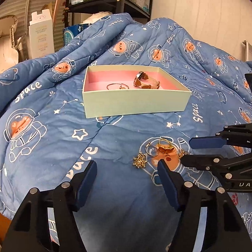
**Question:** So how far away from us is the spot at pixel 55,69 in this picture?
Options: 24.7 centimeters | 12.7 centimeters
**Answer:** 24.7 centimeters

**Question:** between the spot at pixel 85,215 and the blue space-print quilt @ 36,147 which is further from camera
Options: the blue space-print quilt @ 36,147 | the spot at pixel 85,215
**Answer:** the blue space-print quilt @ 36,147

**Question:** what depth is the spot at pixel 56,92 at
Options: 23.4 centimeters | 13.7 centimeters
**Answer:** 23.4 centimeters

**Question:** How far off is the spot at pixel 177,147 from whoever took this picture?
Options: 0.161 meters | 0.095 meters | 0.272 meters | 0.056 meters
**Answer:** 0.161 meters

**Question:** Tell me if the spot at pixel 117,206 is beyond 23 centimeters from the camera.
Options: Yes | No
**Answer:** No

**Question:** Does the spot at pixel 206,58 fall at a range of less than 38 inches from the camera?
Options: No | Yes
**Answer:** Yes

